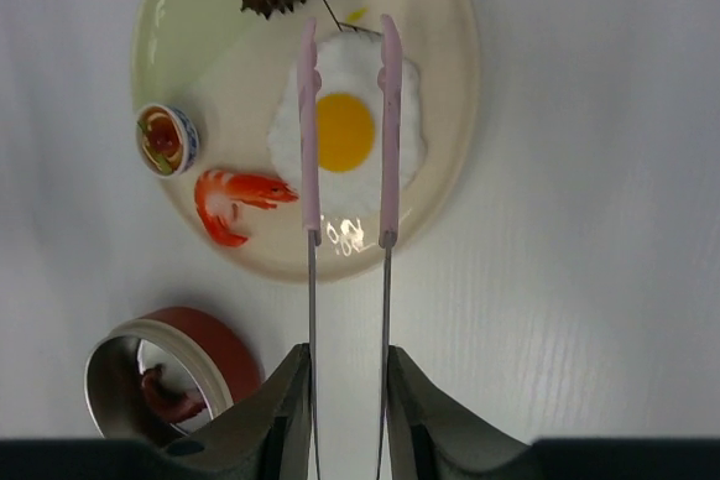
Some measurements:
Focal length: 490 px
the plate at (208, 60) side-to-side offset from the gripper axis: Left: 82 millimetres.
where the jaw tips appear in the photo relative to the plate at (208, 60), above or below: Below.
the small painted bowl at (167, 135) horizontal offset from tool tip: Left: 106 millimetres.
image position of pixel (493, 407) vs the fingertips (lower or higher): Lower.
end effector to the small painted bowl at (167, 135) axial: 168 millimetres.
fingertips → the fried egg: 167 millimetres.
